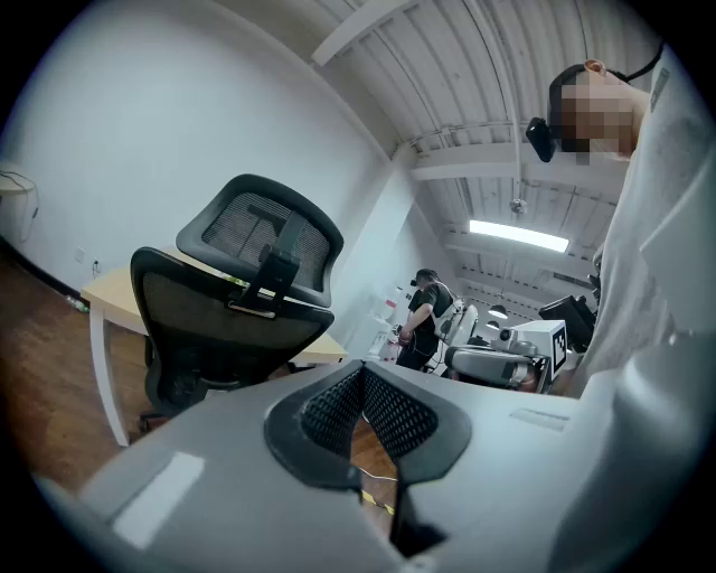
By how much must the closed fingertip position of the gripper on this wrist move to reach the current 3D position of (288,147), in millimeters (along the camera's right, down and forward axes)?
(-610, -1172, 1005)

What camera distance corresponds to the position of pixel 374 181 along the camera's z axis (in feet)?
5.925

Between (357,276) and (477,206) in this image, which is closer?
(357,276)

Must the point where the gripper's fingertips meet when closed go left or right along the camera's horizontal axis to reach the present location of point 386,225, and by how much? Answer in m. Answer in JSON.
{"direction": "right", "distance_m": 0.281}

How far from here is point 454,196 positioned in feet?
7.370

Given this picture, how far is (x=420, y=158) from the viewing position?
179.2 centimetres

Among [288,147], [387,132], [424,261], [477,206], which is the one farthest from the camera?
[424,261]

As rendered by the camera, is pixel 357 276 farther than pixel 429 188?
No

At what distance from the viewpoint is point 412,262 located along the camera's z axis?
280.9 centimetres

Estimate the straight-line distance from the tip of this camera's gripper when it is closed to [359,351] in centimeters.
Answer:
202.4

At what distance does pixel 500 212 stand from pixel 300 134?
2.739m

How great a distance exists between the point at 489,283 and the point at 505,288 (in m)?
0.498

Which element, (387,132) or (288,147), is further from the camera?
(387,132)

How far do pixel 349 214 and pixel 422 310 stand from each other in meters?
1.220

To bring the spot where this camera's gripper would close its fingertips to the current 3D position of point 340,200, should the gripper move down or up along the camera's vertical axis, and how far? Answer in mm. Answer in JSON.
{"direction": "up", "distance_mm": 878}

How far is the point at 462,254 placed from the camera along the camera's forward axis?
3911 millimetres

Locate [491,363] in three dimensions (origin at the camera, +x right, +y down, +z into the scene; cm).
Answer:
(12.0, 7.5, 12.2)

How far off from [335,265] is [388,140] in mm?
1655

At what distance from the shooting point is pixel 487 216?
2225 millimetres

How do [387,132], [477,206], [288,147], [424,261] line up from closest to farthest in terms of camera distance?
[288,147] < [387,132] < [477,206] < [424,261]

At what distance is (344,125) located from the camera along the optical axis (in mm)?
1330

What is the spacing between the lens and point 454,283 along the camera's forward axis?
4.748 meters

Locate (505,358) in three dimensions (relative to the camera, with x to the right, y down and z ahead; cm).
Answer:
(13.5, 7.2, 12.1)

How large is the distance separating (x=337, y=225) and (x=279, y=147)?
0.897 m

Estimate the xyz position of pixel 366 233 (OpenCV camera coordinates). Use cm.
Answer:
(5.9, -48.4, 164.9)

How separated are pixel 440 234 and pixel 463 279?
223.2 centimetres

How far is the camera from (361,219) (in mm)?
1683
